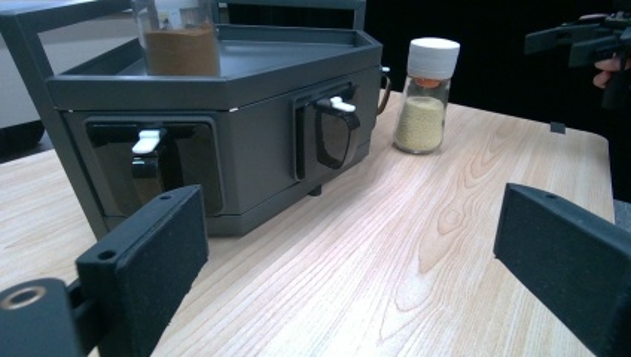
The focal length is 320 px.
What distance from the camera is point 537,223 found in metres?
0.083

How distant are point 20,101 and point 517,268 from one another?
1638 mm

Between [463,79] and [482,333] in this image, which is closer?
[482,333]

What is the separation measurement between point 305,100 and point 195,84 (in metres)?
0.105

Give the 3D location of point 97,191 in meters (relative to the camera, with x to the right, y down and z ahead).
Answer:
(-0.180, 0.011, 0.266)

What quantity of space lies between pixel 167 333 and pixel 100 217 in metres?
0.131

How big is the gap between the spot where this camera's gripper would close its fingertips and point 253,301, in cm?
15.2

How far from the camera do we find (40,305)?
53 millimetres

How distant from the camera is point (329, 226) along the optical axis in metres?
0.310

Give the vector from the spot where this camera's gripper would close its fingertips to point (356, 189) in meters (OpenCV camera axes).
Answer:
(0.038, 0.007, 0.262)

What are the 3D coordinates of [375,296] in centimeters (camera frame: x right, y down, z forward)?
(4.5, 8.7, 23.6)

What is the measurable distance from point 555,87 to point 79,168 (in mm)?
1016

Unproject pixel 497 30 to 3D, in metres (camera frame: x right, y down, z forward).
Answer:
(0.515, -0.415, 0.897)

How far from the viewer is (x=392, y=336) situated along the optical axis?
207 millimetres

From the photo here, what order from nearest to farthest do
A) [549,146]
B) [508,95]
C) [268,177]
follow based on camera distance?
[268,177] → [549,146] → [508,95]

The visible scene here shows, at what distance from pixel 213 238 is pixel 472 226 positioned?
248mm

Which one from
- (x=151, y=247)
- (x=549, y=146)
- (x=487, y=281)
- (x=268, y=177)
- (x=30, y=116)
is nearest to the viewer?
(x=151, y=247)

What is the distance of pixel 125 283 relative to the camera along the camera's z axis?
60mm

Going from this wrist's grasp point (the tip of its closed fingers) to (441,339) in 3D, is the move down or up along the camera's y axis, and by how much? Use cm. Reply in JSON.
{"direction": "down", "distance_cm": 9.7}

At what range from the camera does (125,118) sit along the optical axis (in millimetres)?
239

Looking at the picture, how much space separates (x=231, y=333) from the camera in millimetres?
206

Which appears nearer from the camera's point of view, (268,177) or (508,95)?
(268,177)

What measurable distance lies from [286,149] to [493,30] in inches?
35.03

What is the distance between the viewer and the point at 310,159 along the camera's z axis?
0.332 meters

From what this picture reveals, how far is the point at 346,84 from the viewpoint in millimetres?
348

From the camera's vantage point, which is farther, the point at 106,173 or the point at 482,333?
the point at 106,173

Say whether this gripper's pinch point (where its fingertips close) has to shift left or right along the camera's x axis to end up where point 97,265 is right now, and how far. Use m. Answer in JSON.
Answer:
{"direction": "left", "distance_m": 0.050}
